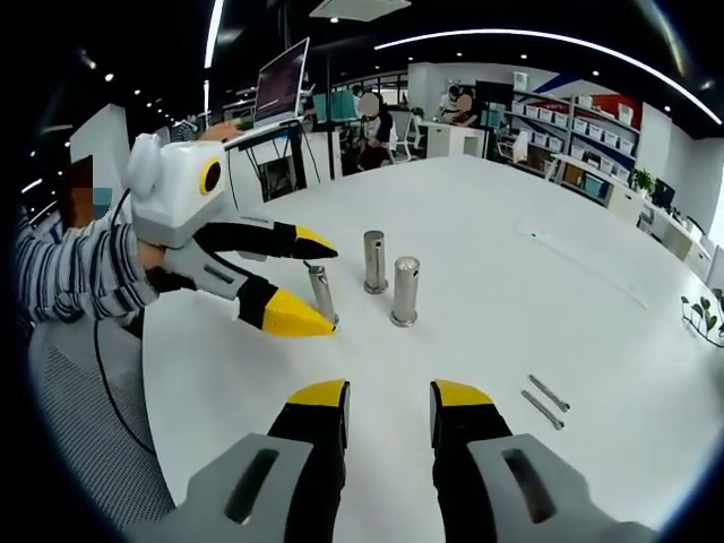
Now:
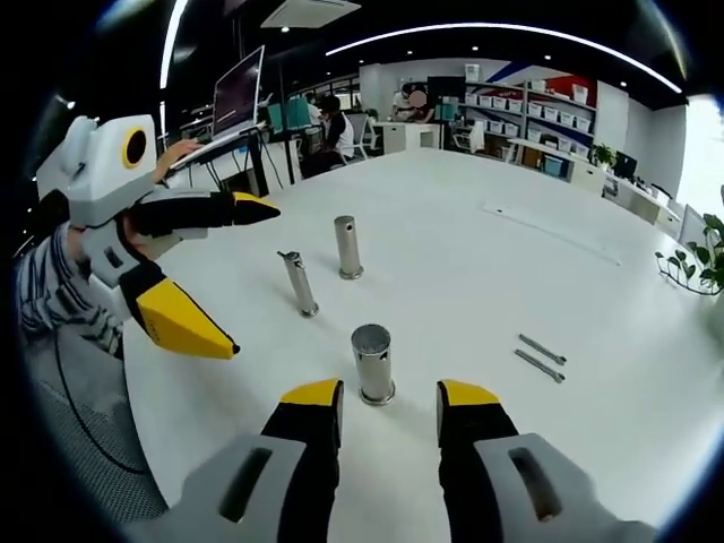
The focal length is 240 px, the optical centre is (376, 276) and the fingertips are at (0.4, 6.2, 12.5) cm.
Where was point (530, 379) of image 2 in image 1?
[533, 421]
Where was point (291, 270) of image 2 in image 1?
[314, 283]
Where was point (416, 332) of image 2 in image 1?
[432, 355]
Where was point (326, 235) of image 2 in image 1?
[356, 243]
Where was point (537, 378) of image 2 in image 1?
[539, 421]
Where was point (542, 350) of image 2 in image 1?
[548, 393]
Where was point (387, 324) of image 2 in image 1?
[404, 343]
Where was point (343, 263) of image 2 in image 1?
[368, 276]
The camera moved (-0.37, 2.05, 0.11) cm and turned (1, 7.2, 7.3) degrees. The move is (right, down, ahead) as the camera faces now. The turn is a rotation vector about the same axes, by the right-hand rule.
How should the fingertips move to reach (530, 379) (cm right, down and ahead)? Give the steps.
Same point in image 1: (533, 421)
Lens distortion: too large to triangulate
Estimated depth ~ 14.4 cm
Right of the camera ~ 11.9 cm
Down from the camera ~ 8.0 cm
Offset = (right, down, depth) - fingertips = (11.9, 8.0, 14.4) - (0.4, 6.2, 12.5) = (11.5, 1.8, 1.9) cm
Is that point where the fingertips would close? no
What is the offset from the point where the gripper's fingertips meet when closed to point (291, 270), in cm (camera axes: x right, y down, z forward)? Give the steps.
Same point in image 1: (314, 283)
Lens distortion: small
Corrected for the turn = (314, 283) rotated by (-1, -7.2, -7.3) degrees = (282, 298)
Shift in y = 298 - 270 = 28 px
Pixels from centre = 298 - 276 = 22 px
Depth = (focal length * move down - pixels from centre * move ahead) / shift = (240 * 2.05 - 22 * 0.11) / 28 = (492 - 2.42) / 28 = 489.58 / 28 = 17.5 cm
Right of the camera ~ -6.5 cm
Down from the camera ~ -0.4 cm
Offset = (right, down, depth) - fingertips = (-6.5, -0.4, 17.5) - (0.4, 6.2, 12.5) = (-6.9, -6.6, 5.0) cm
Is that point where the fingertips would close? no
